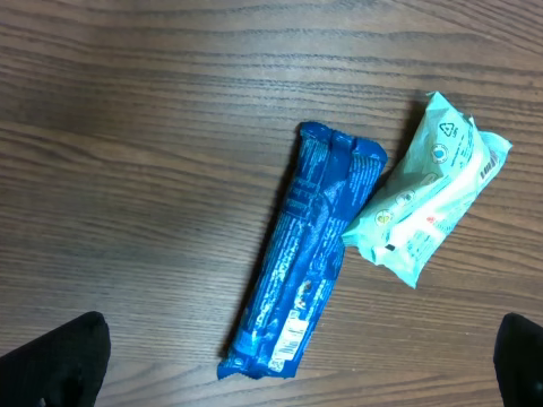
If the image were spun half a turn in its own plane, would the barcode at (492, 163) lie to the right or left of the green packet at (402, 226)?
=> left
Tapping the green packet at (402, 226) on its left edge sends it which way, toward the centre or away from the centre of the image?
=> away from the centre
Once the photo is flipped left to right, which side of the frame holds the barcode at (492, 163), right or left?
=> left
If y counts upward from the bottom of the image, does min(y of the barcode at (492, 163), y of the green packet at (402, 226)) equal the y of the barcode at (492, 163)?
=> no
